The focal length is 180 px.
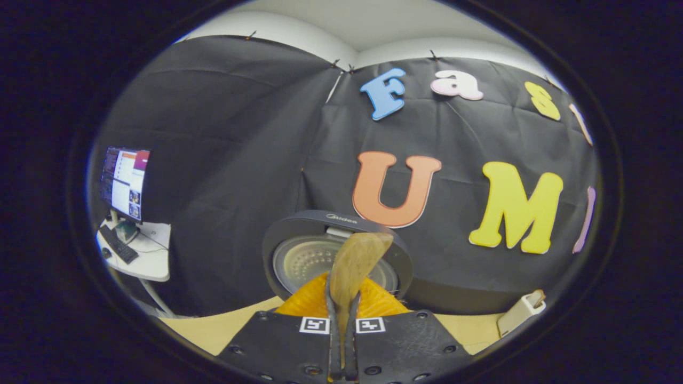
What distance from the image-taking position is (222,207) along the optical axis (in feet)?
2.422

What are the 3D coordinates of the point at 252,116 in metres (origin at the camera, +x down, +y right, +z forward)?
(-0.537, -0.440, 0.706)

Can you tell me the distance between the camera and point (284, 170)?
87.6 centimetres

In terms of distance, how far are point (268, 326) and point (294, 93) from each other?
111.5 centimetres

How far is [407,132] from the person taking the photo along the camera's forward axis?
2.005 ft

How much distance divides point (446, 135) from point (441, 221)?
1.189ft

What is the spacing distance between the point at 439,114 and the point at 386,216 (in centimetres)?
52.5

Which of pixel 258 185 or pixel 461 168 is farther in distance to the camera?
pixel 258 185

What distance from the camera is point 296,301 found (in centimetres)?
9.3

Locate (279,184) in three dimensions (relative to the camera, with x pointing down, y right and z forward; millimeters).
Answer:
(-139, -302, 877)

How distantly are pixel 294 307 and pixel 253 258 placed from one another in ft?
3.037

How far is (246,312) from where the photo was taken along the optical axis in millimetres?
303

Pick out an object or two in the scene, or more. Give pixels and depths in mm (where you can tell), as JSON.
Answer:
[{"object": "raised lid", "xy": [299, 250]}, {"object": "wooden spoon", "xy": [355, 266], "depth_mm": 100}]

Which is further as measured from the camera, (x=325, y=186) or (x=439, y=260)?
(x=325, y=186)

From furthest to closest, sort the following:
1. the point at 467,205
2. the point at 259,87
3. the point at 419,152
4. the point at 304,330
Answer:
the point at 259,87, the point at 419,152, the point at 467,205, the point at 304,330

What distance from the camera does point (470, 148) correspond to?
0.451 m

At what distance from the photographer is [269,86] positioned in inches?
27.33

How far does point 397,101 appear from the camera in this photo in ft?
2.117
